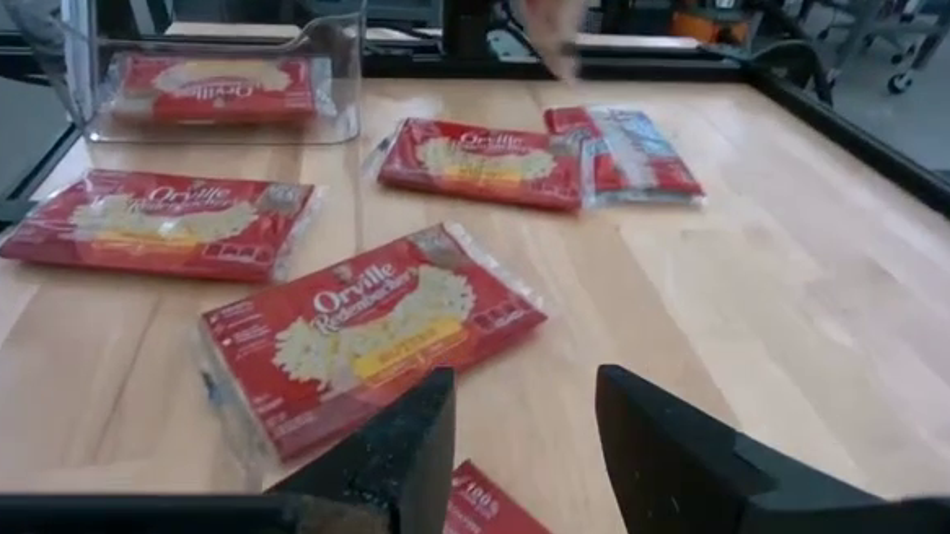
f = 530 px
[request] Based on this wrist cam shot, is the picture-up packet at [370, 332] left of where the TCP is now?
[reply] yes
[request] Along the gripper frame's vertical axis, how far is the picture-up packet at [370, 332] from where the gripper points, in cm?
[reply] 5.9 down
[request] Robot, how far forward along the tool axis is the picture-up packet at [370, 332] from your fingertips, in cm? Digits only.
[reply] 15.5
